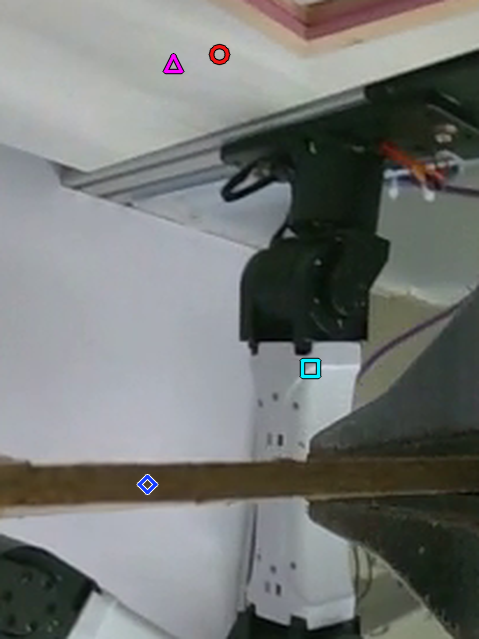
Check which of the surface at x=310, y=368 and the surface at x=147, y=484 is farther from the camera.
surface at x=310, y=368
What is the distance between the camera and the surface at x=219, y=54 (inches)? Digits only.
21.9
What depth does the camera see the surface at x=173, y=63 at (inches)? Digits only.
22.8
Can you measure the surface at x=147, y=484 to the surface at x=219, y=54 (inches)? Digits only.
19.8
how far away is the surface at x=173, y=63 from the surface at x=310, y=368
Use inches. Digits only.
8.1
